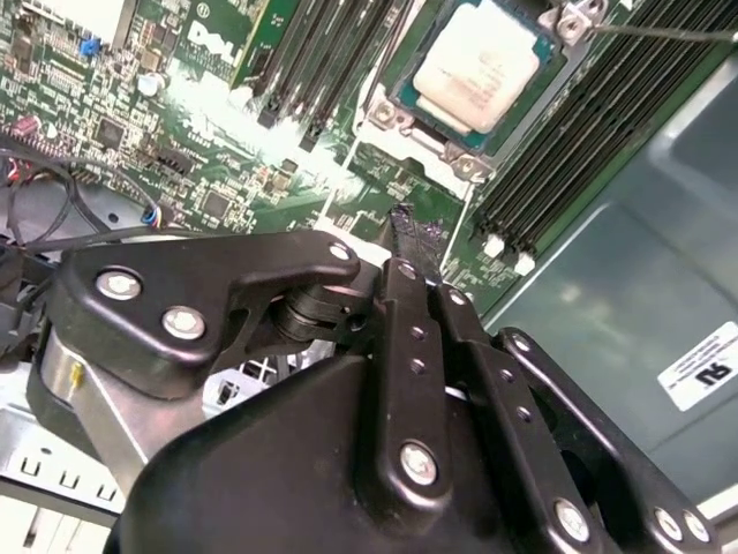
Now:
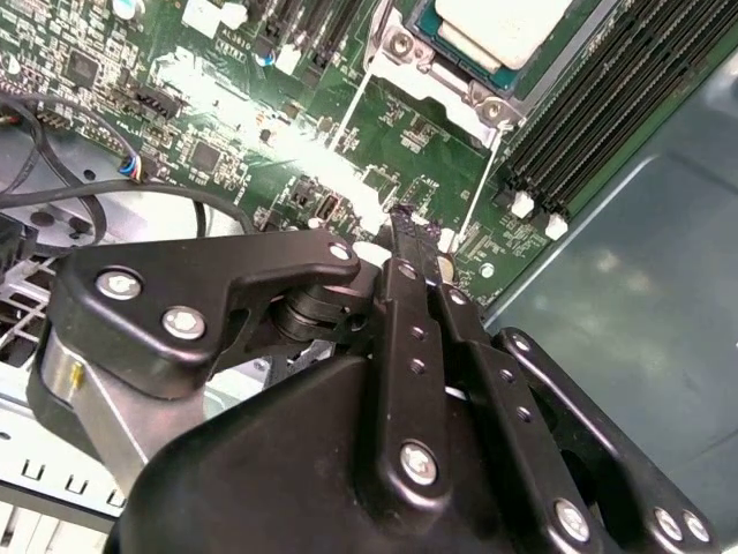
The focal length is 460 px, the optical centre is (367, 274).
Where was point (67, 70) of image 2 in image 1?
[97, 135]
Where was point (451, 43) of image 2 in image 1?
[428, 112]
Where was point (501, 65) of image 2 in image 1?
[471, 129]
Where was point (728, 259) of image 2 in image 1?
[656, 303]
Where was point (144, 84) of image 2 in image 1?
[163, 146]
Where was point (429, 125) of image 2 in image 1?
[411, 177]
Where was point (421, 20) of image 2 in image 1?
[401, 93]
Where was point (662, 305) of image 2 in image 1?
[606, 339]
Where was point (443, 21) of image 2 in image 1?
[420, 94]
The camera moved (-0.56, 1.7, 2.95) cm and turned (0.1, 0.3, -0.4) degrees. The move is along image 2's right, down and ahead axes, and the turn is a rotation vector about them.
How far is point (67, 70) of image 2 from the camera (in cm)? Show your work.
In image 1: (97, 135)
Lens distortion: small
Without the rotation = (97, 135) rotated by (-0.1, -0.3, 0.4) degrees = (95, 134)
Parallax in y = 134 − 70 = 64 px
Pixels from centre = 134 − 274 = -140 px
Depth = (focal length × move down − pixels from centre × move ahead) / parallax = (460 × 1.7 − (-140) × 2.95) / 64 = (782 − (-413)) / 64 = 1195 / 64 = 18.7 cm
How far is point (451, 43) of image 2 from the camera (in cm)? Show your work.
In image 1: (428, 112)
Lens distortion: small
Without the rotation = (428, 112) rotated by (-0.1, -0.3, 0.4) degrees = (427, 113)
Parallax in y = 113 − 43 = 70 px
Pixels from centre = 113 − 274 = -161 px
Depth = (focal length × move down − pixels from centre × move ahead) / parallax = (460 × 1.7 − (-161) × 2.95) / 70 = (782 − (-474.95)) / 70 = 1256.95 / 70 = 18.0 cm
